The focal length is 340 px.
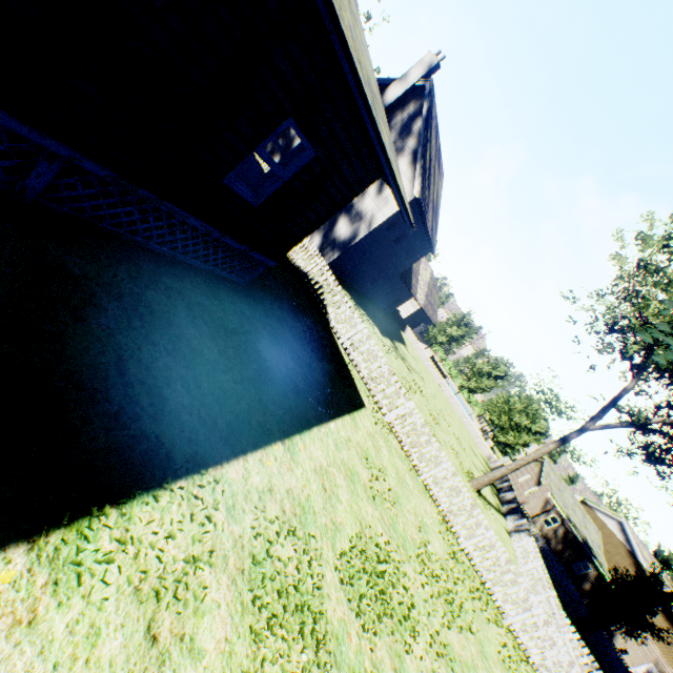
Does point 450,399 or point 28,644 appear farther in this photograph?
point 450,399

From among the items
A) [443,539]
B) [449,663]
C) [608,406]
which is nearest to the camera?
[449,663]

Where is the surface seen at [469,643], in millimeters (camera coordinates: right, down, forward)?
(3215, 7408, 8133)

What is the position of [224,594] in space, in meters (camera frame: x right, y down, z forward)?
(-1.27, 2.92, 3.80)

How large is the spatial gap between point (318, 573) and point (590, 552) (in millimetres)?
44502

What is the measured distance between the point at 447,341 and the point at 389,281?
14702 mm

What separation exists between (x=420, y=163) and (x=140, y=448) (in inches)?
811

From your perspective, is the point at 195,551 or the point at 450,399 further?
the point at 450,399

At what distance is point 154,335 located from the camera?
17.2 ft

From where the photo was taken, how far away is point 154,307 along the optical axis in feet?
18.4

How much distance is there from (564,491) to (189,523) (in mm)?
52130

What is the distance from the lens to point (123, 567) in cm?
315

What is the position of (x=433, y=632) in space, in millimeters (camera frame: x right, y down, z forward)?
(2022, 6154, 6996)

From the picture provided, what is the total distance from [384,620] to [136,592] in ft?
15.4

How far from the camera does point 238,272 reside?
870 cm

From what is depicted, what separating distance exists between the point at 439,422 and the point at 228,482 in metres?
21.3

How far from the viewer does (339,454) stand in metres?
8.12

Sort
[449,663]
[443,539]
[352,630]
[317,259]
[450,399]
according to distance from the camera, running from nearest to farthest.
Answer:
[352,630] < [449,663] < [443,539] < [317,259] < [450,399]

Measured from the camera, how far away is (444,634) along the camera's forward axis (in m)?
7.36

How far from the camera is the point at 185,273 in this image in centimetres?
705

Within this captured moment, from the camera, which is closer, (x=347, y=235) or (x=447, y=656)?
(x=447, y=656)

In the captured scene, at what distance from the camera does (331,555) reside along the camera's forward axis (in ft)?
18.8

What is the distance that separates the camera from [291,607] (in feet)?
14.6
